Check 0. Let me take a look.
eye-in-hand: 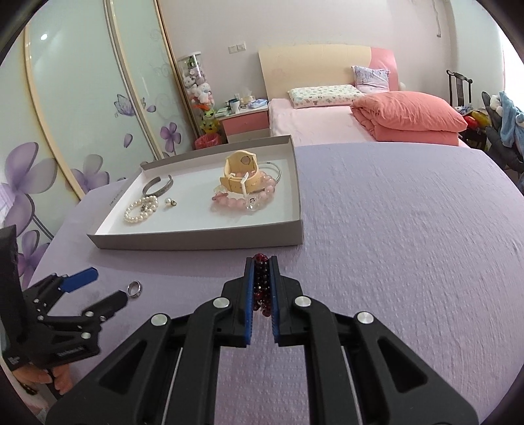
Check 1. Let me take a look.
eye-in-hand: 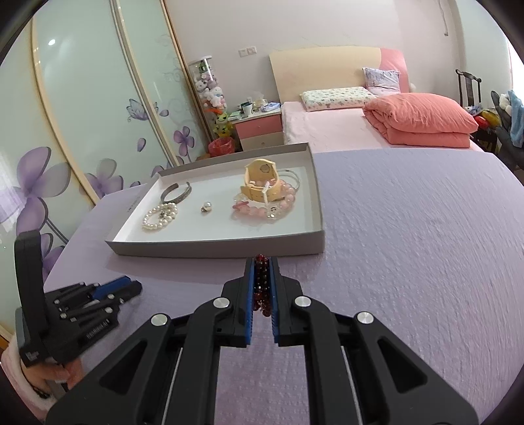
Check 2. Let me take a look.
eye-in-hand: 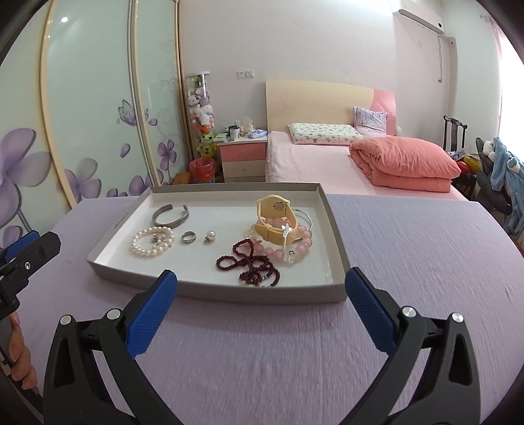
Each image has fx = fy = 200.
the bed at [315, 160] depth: 1.33 meters.
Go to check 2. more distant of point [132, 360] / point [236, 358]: Point [236, 358].
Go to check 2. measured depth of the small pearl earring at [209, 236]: 0.27 meters.
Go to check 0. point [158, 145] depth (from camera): 1.44 meters.
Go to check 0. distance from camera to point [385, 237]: 0.18 meters.
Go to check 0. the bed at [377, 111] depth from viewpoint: 0.86 meters.
